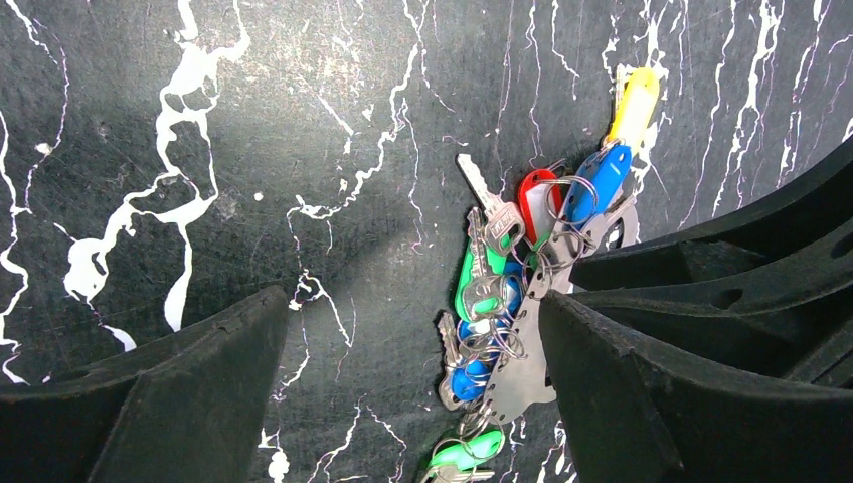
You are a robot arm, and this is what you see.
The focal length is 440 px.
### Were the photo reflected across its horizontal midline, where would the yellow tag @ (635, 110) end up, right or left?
right

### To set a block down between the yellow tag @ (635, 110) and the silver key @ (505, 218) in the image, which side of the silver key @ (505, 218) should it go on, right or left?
right

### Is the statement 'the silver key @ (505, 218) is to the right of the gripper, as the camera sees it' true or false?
true

